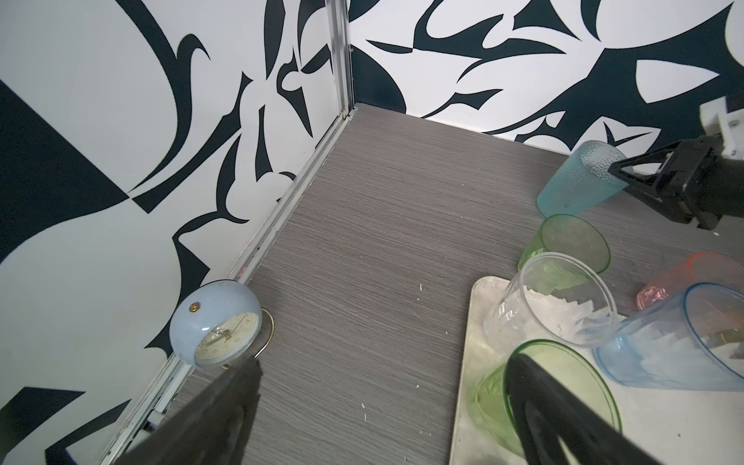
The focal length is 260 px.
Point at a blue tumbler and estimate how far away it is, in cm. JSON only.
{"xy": [582, 185], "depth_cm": 38.0}
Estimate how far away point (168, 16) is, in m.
0.261
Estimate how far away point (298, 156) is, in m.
0.519
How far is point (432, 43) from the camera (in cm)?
49.2
